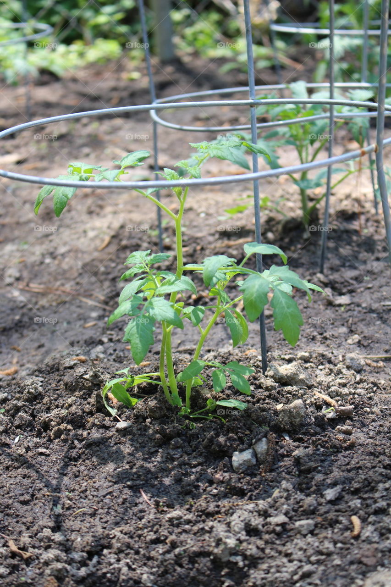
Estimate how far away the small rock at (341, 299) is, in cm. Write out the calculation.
Edges: (333, 302), (352, 299)
True span ≈ 2.1 cm
Span in the image = √((352 - 333)² + (302 - 299)²) = 19 px
Focal length ≈ 1300 px
Distance = focal length × true span / span in the image = 1300 × 2.1 / 19 = 143.7 cm
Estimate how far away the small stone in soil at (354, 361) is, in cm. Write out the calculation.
Edges: (345, 356), (364, 367)
True span ≈ 2.1 cm
Span in the image = √((364 - 345)² + (367 - 356)²) = 22 px
Distance = focal length × true span / span in the image = 1300 × 2.1 / 22 = 124.1 cm
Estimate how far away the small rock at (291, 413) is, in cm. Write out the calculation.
Edges: (295, 400), (295, 429)
True span ≈ 2.6 cm
Span in the image = 429 - 400 = 29 px
Distance = focal length × true span / span in the image = 1300 × 2.6 / 29 = 116.6 cm
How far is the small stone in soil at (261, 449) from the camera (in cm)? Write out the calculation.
Edges: (262, 438), (262, 463)
True span ≈ 2.3 cm
Span in the image = 463 - 438 = 25 px
Distance = focal length × true span / span in the image = 1300 × 2.3 / 25 = 119.6 cm
